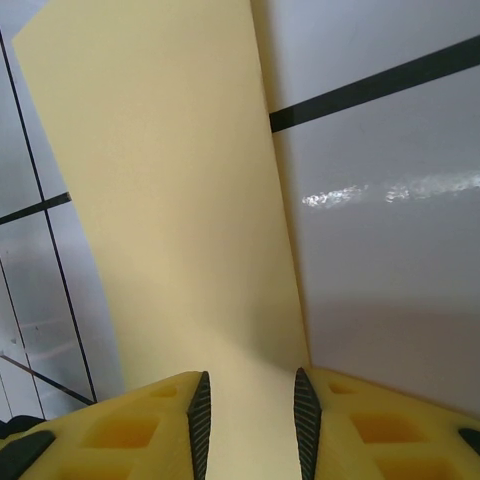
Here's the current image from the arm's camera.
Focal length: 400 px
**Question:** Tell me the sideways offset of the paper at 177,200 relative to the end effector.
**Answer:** My estimate is 0.021 meters to the left.

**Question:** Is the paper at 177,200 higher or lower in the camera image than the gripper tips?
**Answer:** In the camera image, the paper at 177,200 appears higher than the gripper tips.

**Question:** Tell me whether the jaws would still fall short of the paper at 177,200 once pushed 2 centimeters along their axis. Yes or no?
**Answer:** yes

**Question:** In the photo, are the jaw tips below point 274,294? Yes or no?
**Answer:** Yes.

